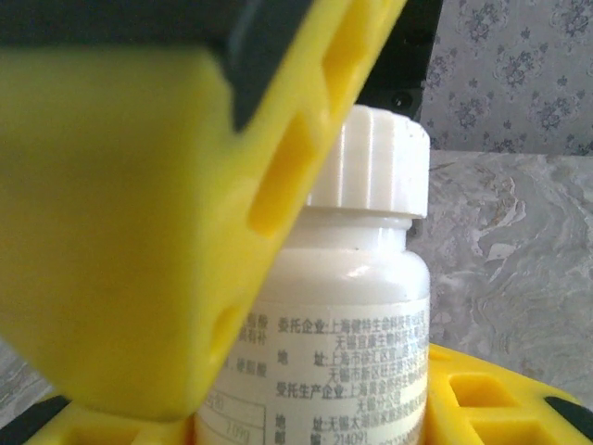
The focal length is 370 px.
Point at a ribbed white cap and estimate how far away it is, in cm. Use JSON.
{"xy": [375, 169], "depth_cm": 5.4}
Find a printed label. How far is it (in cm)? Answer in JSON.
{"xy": [313, 375], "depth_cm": 4.9}
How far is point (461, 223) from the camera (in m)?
0.405
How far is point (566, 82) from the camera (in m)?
0.510
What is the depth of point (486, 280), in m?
0.333
